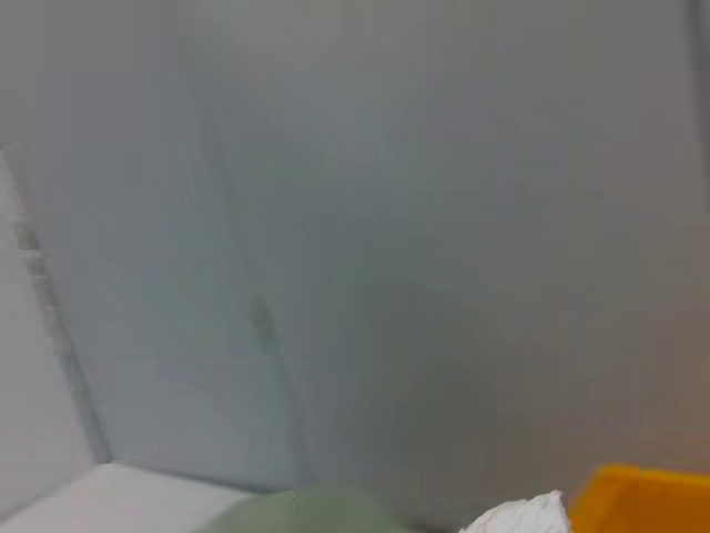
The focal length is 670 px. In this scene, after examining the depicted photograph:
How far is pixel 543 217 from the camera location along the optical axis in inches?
16.71

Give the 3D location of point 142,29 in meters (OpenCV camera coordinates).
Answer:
(-0.197, -0.214, 0.609)

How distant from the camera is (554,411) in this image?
0.465 meters

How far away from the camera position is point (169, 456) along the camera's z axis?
82.6 centimetres

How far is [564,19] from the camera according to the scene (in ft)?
1.243

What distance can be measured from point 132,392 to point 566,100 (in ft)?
2.128

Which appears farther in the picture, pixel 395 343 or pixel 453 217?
pixel 395 343

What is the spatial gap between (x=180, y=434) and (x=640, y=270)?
580mm

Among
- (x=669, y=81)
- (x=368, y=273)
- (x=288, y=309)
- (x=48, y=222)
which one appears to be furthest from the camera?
(x=48, y=222)

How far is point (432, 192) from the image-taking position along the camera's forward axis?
1.544 feet

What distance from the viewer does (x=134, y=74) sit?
0.637 m

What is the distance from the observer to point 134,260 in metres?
0.739

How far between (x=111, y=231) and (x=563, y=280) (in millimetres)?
519

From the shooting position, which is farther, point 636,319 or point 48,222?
point 48,222

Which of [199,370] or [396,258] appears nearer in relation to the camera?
[396,258]

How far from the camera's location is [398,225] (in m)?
0.498

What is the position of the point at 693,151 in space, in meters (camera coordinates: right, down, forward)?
(0.176, -0.062, 0.360)

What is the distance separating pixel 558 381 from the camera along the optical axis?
456mm

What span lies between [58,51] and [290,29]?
0.334 m

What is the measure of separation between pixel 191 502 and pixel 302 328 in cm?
28.3

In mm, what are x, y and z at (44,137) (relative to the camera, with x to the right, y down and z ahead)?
(-363, -150, 776)

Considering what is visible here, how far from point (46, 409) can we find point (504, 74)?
0.748 metres

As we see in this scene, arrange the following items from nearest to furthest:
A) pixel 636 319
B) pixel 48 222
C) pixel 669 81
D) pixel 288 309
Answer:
pixel 669 81 → pixel 636 319 → pixel 288 309 → pixel 48 222
